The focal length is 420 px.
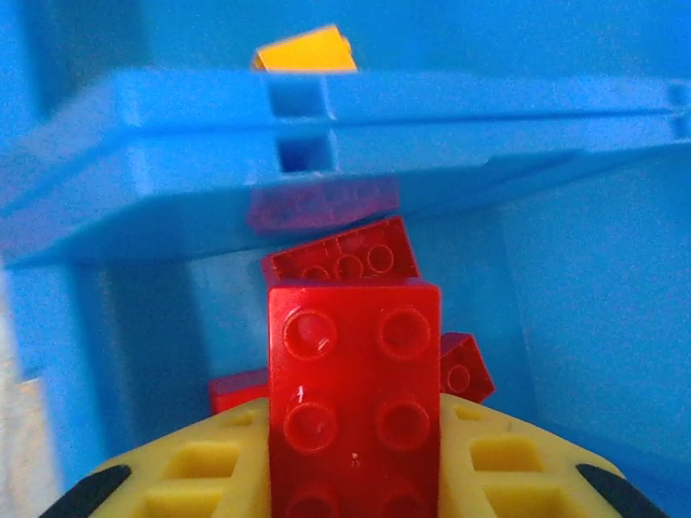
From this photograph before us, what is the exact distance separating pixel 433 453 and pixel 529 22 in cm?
21.7

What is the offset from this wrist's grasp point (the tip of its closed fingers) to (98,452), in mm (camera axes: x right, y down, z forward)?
(-67, 16, 18)

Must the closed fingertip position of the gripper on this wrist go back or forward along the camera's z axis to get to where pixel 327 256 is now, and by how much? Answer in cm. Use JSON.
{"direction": "forward", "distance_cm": 8.5}

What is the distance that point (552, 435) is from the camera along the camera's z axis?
71 mm

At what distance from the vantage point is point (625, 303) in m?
0.192

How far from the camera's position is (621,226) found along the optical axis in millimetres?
186

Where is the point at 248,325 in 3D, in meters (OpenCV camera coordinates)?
(-0.042, 0.028, 0.182)

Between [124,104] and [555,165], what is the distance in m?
0.125

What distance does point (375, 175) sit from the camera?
0.090 meters

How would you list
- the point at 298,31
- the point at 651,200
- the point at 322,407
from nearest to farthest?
the point at 322,407 → the point at 651,200 → the point at 298,31

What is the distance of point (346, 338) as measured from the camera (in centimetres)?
7.4

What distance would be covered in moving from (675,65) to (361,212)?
0.133 metres

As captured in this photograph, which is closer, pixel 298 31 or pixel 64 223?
pixel 64 223

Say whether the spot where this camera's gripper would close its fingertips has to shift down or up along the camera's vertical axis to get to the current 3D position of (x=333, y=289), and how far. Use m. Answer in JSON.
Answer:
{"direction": "up", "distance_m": 0.030}

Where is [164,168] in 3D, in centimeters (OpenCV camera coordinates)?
(-3.1, -1.5, 7.2)

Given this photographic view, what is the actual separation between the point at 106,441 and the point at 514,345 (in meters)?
0.205

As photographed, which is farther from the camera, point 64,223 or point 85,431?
point 85,431

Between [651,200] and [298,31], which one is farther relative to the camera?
[298,31]

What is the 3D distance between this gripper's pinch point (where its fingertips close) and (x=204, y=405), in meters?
0.102

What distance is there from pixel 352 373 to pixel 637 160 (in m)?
0.154

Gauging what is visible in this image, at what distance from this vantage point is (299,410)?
0.073m

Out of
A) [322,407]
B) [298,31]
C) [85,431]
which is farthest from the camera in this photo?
[298,31]

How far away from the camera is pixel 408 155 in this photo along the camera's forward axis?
9.3 centimetres

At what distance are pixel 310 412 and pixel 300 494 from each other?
0.046 feet

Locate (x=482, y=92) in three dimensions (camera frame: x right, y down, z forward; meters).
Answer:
(0.033, -0.041, 0.103)

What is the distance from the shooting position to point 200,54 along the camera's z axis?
7.22 inches

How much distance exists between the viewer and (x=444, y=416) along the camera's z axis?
0.079m
